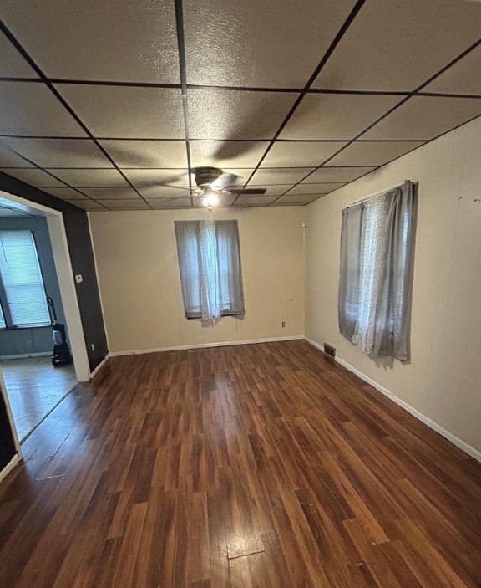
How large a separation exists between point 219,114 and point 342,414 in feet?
8.94

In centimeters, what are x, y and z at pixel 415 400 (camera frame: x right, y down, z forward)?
(167, 102, 245)

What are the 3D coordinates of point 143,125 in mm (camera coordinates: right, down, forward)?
(-613, -1059, 1672)

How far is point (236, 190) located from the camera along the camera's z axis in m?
3.10

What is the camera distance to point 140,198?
3.62 m

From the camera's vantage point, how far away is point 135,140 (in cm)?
188

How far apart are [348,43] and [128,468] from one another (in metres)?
2.89

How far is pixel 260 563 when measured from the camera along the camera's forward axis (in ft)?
4.35

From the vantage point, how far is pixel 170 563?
135cm

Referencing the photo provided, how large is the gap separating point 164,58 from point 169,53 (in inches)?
1.5

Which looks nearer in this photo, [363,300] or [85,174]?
[85,174]

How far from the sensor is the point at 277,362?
13.0ft

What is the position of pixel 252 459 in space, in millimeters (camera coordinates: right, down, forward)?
(98, 1303, 2037)

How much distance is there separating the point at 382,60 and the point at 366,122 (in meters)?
0.60

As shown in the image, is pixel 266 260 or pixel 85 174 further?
pixel 266 260

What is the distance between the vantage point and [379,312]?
8.90 ft

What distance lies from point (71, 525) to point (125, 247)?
3683 millimetres

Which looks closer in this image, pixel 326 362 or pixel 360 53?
pixel 360 53

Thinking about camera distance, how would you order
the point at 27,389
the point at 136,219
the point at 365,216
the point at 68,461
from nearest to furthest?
the point at 68,461 < the point at 365,216 < the point at 27,389 < the point at 136,219

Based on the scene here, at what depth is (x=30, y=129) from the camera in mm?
1639

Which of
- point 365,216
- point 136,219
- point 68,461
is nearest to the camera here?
point 68,461

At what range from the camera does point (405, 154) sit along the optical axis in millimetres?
2409

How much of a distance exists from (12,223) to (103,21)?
16.3ft
